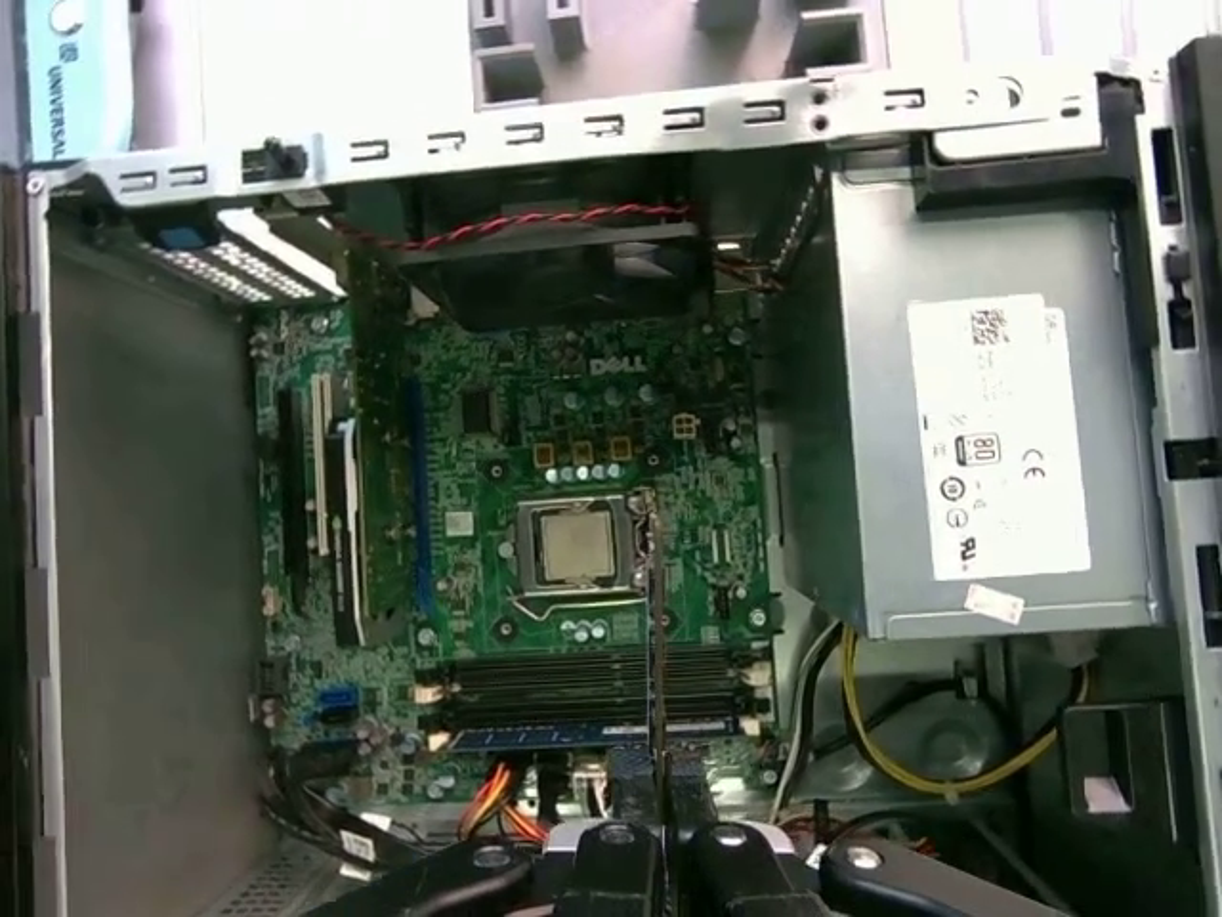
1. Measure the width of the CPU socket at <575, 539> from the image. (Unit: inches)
2.1in
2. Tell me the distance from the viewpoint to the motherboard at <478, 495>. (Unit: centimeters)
36.2cm
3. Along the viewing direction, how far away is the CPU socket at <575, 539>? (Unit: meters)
0.352m
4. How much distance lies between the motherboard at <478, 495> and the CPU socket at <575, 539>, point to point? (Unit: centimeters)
5.2cm
